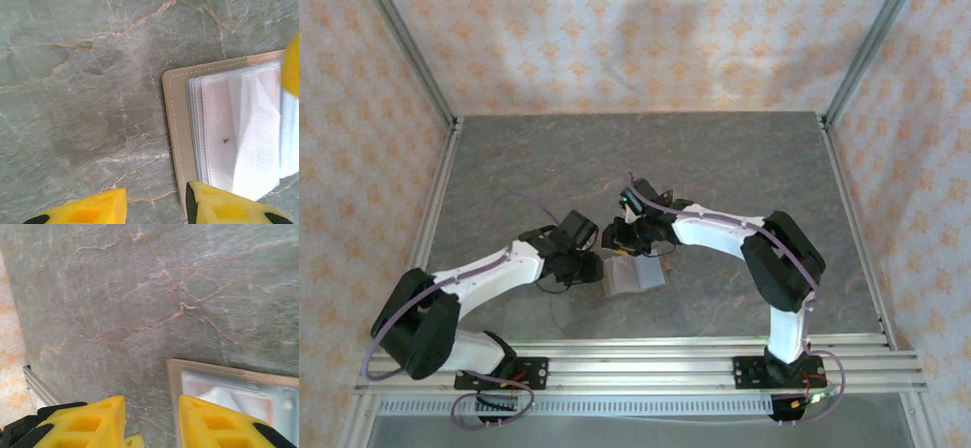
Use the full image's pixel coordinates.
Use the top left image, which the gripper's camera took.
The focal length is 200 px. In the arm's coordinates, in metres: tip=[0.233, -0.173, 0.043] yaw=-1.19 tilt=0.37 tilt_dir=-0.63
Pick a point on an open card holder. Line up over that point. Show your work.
Open card holder: at (230, 134)
Spot straight below the gripper: (138, 159)
Offset right in the image ≈ 0.064 m
Offset up in the image ≈ 0.012 m
Image right, in the arm's axes = (cos(yaw), sin(yaw)) = (cos(-1.19), sin(-1.19)) = (0.372, -0.928)
Image up, in the arm's axes = (-sin(yaw), cos(yaw)) = (0.928, 0.372)
Move = offset right · image right + offset up · image up = 0.064 · (0.372, -0.928) + 0.012 · (0.928, 0.372) = (0.035, -0.055) m
Target = tip + move = (0.233, -0.173) + (0.035, -0.055) = (0.268, -0.228) m
Distance to move = √(0.035² + (-0.055)²) = 0.065 m
Lined up before moving (within 0.02 m)? 0.065 ≥ 0.02, so no
